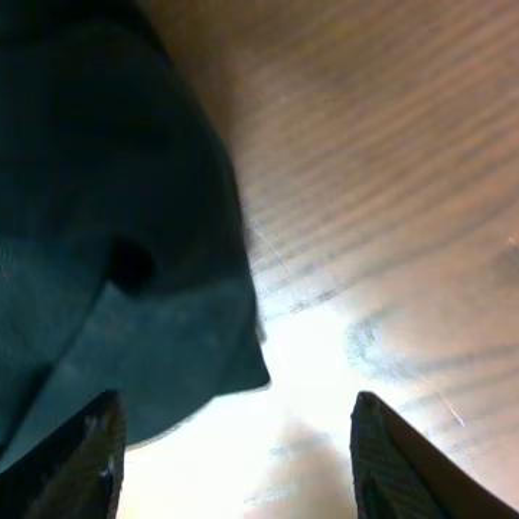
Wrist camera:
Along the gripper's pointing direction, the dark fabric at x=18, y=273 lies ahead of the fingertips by 7.3 centimetres.
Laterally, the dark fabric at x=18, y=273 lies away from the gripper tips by 7.8 centimetres left.
